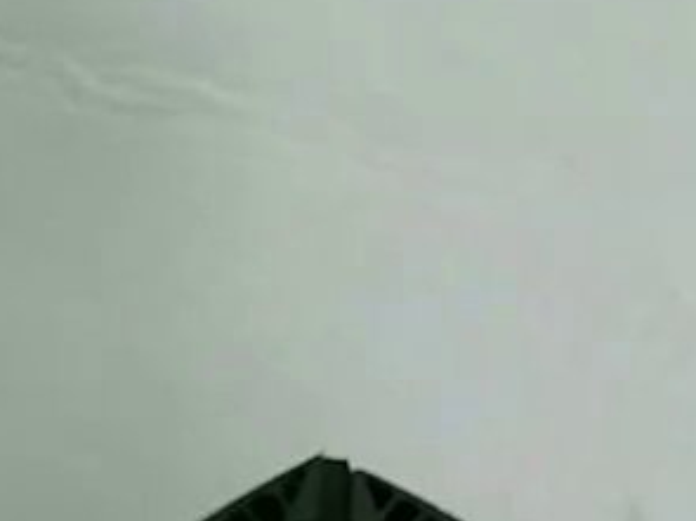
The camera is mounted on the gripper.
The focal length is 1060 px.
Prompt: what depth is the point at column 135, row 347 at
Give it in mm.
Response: 260

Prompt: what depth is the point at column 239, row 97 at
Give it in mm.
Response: 257

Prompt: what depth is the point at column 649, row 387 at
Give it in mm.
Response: 229

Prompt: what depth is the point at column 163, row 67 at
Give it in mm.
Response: 263

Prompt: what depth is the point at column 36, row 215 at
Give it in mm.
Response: 268

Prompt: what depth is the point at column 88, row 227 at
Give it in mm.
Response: 265

